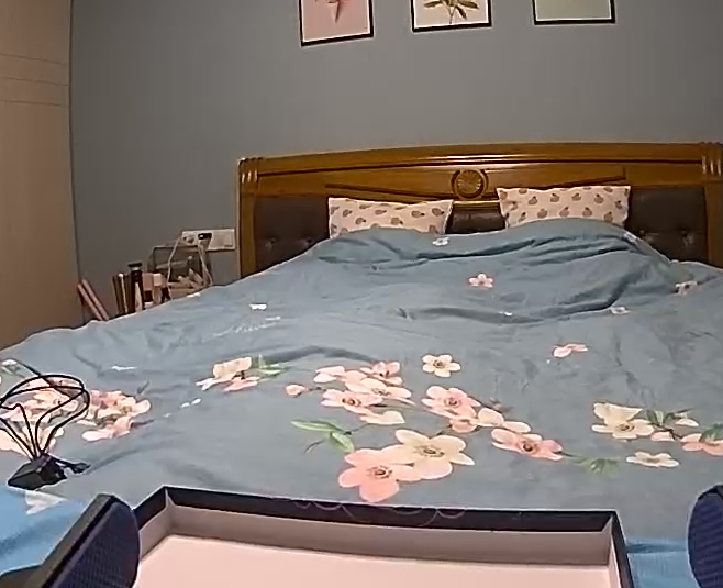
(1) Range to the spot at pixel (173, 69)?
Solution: Estimated at 272.0cm.
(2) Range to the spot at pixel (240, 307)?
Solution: Estimated at 166.1cm.
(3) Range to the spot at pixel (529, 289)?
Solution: Estimated at 174.2cm.
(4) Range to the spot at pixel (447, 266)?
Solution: Estimated at 196.8cm.
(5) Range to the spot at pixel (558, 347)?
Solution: Estimated at 120.8cm.
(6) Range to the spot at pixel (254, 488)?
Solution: Estimated at 62.9cm.
